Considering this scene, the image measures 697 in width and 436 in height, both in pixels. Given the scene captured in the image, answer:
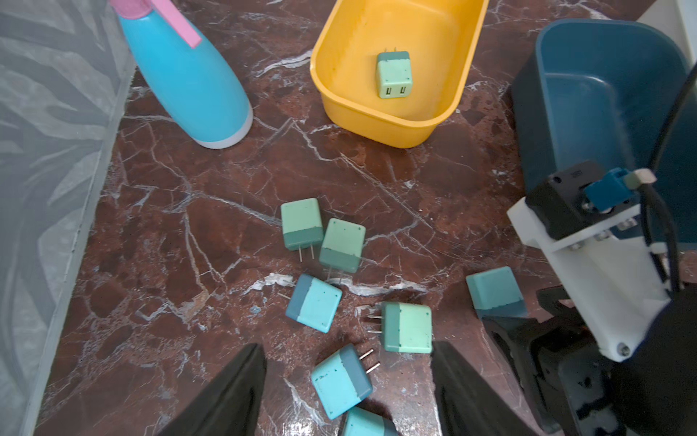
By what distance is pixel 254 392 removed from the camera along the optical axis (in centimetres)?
8.6

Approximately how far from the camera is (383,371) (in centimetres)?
24.7

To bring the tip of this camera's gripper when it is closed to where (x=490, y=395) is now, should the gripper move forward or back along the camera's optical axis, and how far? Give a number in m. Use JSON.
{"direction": "back", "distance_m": 0.029}

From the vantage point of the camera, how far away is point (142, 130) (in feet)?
1.022

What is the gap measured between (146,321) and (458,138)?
0.409m

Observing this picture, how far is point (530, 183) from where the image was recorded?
11.01 inches

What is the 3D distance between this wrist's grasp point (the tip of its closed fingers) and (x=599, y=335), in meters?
0.132

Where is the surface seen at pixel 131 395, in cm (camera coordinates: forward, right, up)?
(23.9, -21.1, -16.5)

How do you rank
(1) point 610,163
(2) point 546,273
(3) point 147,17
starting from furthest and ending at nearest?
(1) point 610,163 > (2) point 546,273 > (3) point 147,17

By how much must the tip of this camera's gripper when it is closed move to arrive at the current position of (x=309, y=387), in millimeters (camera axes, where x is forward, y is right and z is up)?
(147, -38, -108)

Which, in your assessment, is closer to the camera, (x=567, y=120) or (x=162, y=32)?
(x=162, y=32)

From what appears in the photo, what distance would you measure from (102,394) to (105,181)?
21.6 cm

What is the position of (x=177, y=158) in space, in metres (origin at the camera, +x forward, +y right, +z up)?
(0.302, -0.209, 0.067)

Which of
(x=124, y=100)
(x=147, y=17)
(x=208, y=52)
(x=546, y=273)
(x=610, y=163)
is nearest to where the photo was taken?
(x=147, y=17)

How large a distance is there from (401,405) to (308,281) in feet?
0.479

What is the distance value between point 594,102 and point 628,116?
39 mm

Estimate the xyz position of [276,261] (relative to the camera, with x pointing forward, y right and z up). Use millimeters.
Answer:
(273, -78, -47)

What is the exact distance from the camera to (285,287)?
0.871 ft

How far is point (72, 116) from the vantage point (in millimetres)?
322

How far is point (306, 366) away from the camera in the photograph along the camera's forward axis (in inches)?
9.73

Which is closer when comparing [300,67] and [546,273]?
[546,273]

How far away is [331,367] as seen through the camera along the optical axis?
22.4 cm

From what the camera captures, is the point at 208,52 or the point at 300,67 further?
the point at 300,67

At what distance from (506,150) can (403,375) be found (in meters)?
0.279

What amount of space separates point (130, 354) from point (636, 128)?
626 mm

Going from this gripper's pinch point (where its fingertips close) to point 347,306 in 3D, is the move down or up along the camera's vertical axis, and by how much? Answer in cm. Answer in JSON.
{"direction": "down", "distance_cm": 4.0}

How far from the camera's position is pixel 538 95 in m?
0.262
